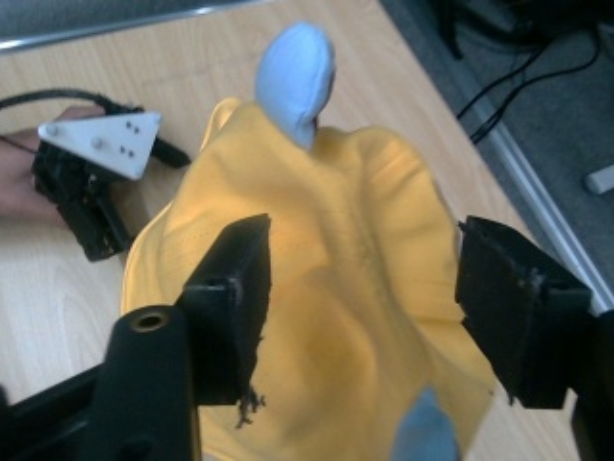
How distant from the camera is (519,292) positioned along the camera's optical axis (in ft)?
0.243

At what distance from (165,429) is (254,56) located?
0.512 m

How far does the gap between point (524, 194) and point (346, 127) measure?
95.1cm

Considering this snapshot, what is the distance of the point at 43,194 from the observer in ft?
1.144

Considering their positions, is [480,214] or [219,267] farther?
[480,214]

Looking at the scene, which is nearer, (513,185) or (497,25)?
(513,185)

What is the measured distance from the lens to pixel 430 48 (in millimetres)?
1370

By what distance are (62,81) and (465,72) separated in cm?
125.3

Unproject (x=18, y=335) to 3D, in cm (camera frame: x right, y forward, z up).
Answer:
(-24.6, 36.4, -8.9)

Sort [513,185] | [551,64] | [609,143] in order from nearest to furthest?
[513,185]
[609,143]
[551,64]

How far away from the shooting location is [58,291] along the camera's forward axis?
0.381 m

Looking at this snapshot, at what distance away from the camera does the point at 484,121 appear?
1295 mm

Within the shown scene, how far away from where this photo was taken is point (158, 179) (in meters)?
0.433

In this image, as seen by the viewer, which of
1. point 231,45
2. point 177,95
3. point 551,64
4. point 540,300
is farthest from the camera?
point 551,64

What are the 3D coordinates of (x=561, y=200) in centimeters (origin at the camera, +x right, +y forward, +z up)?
(77.7, 123.7, 9.1)

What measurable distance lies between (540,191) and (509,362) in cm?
133.2

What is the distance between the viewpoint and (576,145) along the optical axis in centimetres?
132.4

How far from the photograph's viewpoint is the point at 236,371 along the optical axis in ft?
0.241

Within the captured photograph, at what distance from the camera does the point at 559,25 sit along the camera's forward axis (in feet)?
4.189

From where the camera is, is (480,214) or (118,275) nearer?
(118,275)

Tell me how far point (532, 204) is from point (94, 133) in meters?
1.231

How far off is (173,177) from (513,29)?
58.78 inches

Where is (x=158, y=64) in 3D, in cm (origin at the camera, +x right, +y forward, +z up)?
(-16.9, 47.9, 18.9)
